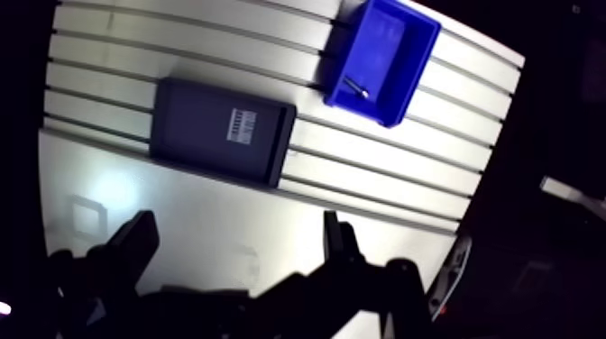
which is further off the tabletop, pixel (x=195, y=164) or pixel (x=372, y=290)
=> Pixel (x=372, y=290)
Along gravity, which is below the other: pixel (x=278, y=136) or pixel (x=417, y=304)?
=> Pixel (x=278, y=136)
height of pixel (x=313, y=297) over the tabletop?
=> About 43.3 cm
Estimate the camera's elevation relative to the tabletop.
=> About 51.3 cm
